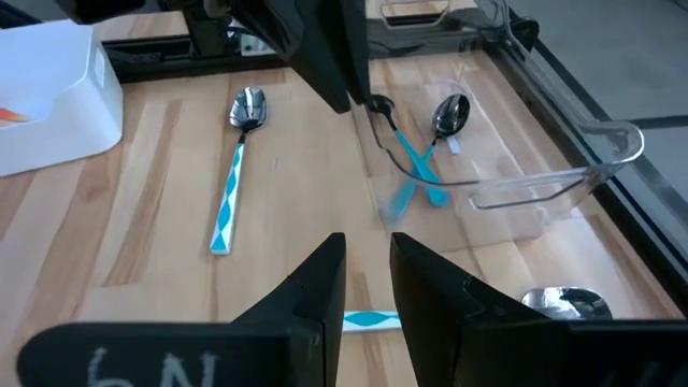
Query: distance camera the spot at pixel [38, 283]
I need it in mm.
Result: 277 mm
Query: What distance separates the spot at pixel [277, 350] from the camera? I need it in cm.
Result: 3.5 cm
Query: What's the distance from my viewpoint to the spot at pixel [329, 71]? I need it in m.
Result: 0.154 m
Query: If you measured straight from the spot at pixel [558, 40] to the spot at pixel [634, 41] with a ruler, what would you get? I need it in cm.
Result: 44.3 cm
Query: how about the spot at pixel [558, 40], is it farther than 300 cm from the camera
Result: Nope
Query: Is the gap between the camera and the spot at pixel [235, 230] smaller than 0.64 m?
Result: Yep
